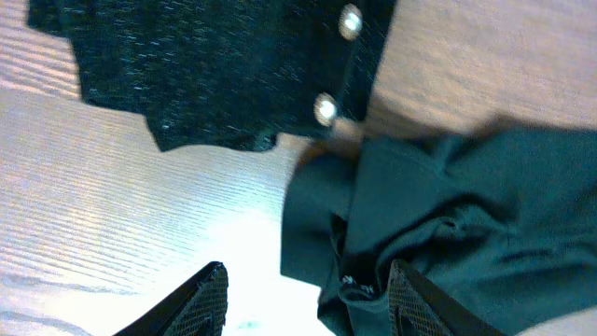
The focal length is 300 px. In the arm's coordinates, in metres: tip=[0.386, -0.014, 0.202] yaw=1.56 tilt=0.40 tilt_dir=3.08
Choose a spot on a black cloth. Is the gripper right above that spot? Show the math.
Black cloth: at (218, 65)
Spot straight below the gripper: (295, 194)
Gap right in the image ~ -0.065 m
Gap up in the image ~ 0.110 m
Image right, in the arm's axes = (cos(yaw), sin(yaw)) = (cos(1.56), sin(1.56)) = (0.011, 1.000)
Image up, in the arm's axes = (-sin(yaw), cos(yaw)) = (-1.000, 0.011)
Move = gap right * image right + gap up * image up = -0.065 * (0.011, 1.000) + 0.110 * (-1.000, 0.011) = (-0.111, -0.064) m
Goal = tip + move = (0.386, -0.014) + (-0.111, -0.064) = (0.275, -0.078) m
Length of the move = sqrt((-0.111)**2 + (-0.064)**2) = 0.128 m
Lined up (within 0.02 m)? 0.128 >= 0.02, so no
